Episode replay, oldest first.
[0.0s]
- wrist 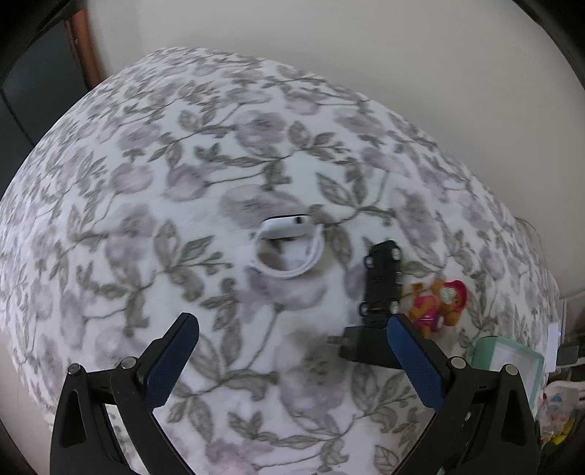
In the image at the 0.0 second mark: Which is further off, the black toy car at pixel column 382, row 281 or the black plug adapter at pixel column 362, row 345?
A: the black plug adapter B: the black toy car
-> B: the black toy car
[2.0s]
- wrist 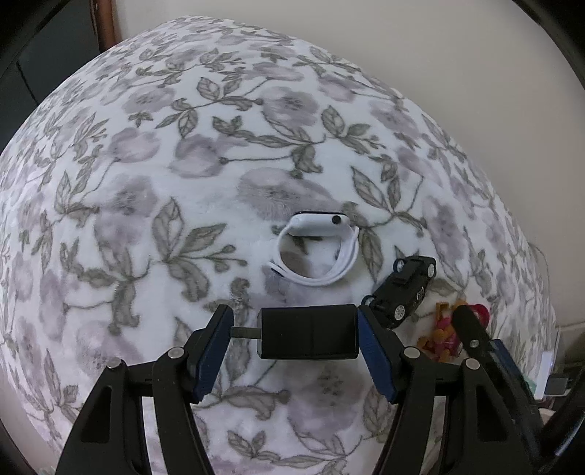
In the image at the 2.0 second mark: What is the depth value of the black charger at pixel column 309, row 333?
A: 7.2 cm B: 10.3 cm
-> B: 10.3 cm
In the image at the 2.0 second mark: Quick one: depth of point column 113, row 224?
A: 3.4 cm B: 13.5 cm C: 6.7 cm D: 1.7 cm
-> B: 13.5 cm
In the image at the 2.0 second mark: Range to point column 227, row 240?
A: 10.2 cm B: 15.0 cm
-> B: 15.0 cm
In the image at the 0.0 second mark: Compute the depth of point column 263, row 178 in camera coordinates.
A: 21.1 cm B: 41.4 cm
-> A: 21.1 cm
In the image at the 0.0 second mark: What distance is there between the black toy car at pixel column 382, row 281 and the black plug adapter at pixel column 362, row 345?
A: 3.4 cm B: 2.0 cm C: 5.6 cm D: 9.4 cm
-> C: 5.6 cm
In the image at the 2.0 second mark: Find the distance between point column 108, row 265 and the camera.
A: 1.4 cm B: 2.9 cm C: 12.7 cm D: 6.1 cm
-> C: 12.7 cm
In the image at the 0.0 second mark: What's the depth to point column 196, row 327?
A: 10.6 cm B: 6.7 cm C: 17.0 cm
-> A: 10.6 cm
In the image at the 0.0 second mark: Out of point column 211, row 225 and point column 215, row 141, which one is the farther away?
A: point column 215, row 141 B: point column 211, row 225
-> A: point column 215, row 141
